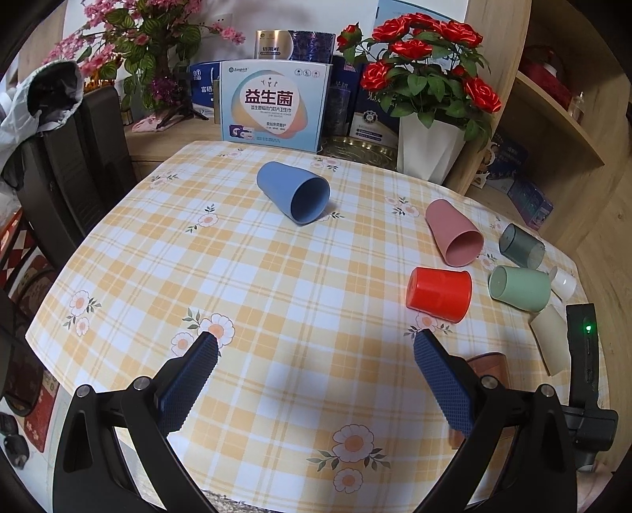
**How much is the width of the blue cup at <308, 195>?
Options: 2.5in | 1.1in**
2.5in

**Can you measure the mint cup at <516, 280> to the blue cup at <308, 195>?
Options: 7.3in | 43.3in | 23.9in | 13.2in**
13.2in

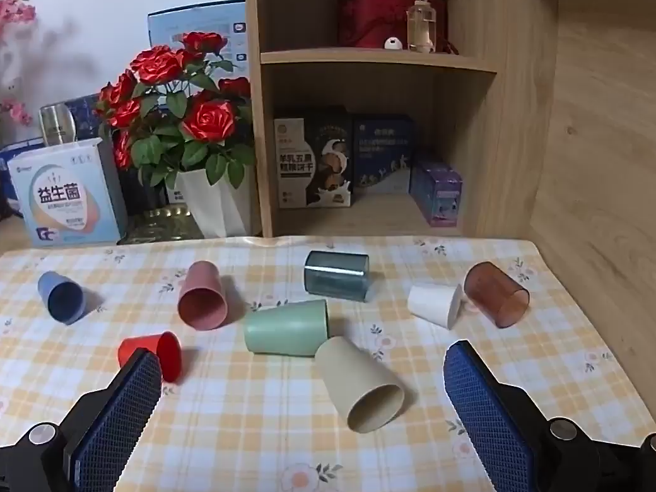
**Can you measure the beige cup at <366, 393> to the white flower pot at <222, 210>?
Options: 17.9in | 12.7in**
17.9in

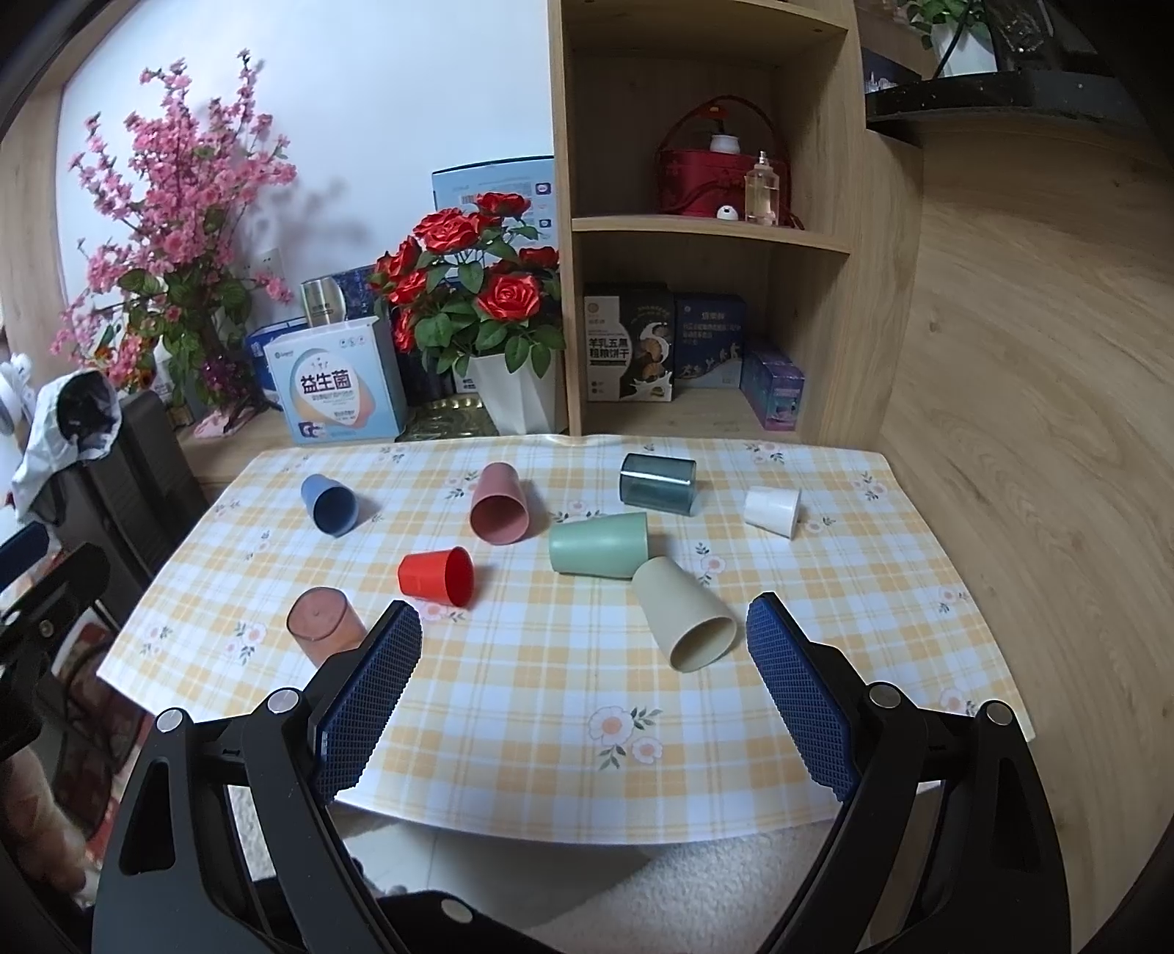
**Can you measure the red cup at <442, 577> to the beige cup at <679, 624>?
Options: 4.1in | 8.9in**
8.9in

